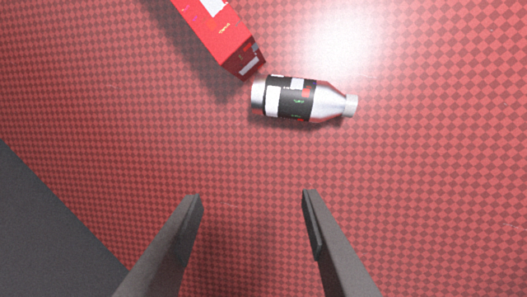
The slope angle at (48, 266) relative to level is 90 degrees.
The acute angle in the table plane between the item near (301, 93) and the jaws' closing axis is 11 degrees.
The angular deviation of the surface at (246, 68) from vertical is 0 degrees.
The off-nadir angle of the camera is 14 degrees.
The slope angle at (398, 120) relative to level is 0 degrees.
